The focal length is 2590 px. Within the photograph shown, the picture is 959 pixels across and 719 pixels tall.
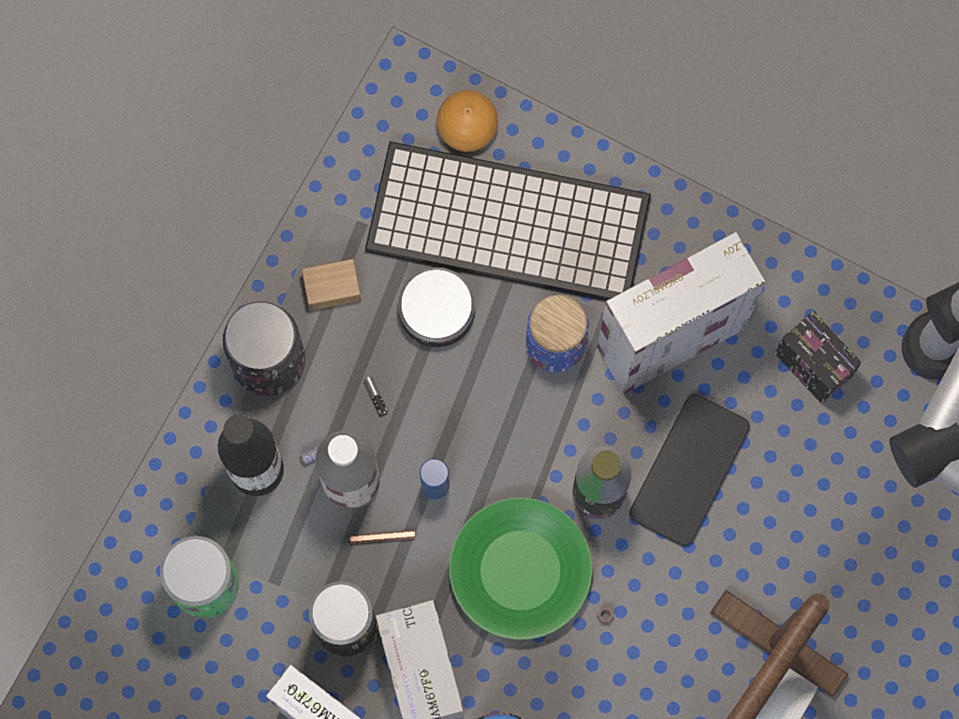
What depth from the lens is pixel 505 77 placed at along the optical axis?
12.926 feet

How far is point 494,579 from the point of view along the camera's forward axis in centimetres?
281.9

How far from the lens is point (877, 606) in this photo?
2818mm

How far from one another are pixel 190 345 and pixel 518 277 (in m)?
1.07

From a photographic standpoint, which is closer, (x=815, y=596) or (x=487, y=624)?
(x=815, y=596)

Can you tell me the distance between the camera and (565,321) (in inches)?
109.43

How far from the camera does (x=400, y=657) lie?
2729 mm

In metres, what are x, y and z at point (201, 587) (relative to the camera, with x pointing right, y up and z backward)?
(-0.291, -0.239, -2.710)

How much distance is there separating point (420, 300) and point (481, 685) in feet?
1.40

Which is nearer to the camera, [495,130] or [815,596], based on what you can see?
[815,596]

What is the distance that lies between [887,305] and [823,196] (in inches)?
40.41

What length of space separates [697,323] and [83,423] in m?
1.39

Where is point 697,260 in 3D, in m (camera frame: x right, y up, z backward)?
(0.226, 0.102, -2.681)

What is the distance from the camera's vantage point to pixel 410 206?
2.90m

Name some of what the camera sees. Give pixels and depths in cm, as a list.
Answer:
- box (420, 663): 272.8 cm
- keyboard (507, 222): 289.5 cm

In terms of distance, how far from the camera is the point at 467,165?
2909mm

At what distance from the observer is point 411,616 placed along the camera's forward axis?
273.9cm

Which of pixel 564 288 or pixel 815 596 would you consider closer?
pixel 815 596
